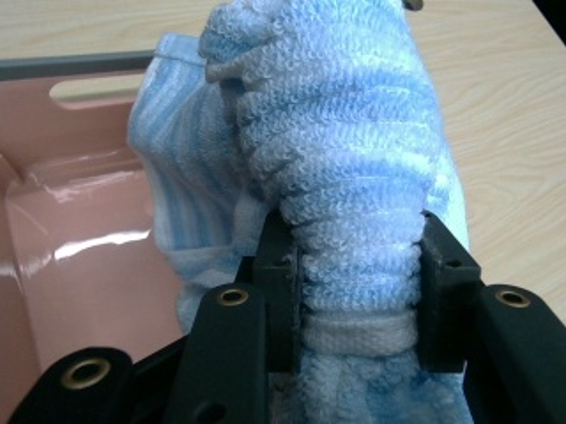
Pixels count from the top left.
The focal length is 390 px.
Straight-line distance, the blue-and-white striped towel seen at (338, 149) to the point at (52, 59): 21.2 cm.
Of the point at (52, 59) and the point at (306, 149), the more remote from the camera is the point at (52, 59).
The z-distance from the camera to the blue-and-white striped towel seen at (338, 149) is 8.1 cm.
Between the point at (402, 302) and the point at (45, 37), the one closer to the camera is the point at (402, 302).
From the viewpoint of this photo, the point at (344, 41) is 8.2 cm away.
